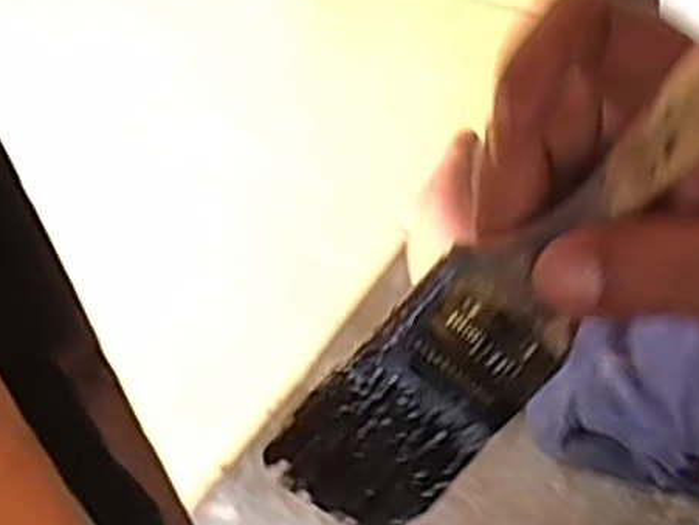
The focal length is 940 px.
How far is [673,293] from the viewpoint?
216 mm

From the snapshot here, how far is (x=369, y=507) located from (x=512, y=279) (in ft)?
0.236

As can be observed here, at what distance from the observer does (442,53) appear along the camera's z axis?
121.9 centimetres

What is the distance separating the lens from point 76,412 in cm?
39.0

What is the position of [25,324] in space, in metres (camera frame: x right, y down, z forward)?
(-0.117, 0.022, 0.351)

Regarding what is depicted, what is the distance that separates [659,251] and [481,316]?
4.5cm

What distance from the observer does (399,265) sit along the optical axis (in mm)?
809

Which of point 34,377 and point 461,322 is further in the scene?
point 34,377

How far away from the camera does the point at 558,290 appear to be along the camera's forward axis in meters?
0.222

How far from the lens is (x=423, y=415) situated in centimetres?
24.1

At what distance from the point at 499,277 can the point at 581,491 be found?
45.2cm

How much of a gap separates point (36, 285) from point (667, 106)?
9.27 inches

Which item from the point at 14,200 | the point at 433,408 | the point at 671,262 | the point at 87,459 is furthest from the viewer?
the point at 87,459

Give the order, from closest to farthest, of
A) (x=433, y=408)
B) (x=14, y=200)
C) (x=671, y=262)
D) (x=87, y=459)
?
(x=671, y=262)
(x=433, y=408)
(x=14, y=200)
(x=87, y=459)

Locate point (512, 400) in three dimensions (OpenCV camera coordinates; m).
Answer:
(0.042, 0.036, 0.242)

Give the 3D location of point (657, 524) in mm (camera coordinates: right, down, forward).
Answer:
(203, 172, 616)

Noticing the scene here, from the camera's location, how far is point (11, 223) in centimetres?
33.5

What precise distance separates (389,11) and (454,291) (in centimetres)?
107.5

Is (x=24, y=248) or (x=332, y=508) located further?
(x=24, y=248)

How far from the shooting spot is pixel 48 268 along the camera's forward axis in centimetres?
35.7

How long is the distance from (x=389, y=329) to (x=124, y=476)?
23.8cm

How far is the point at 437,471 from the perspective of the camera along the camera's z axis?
247mm
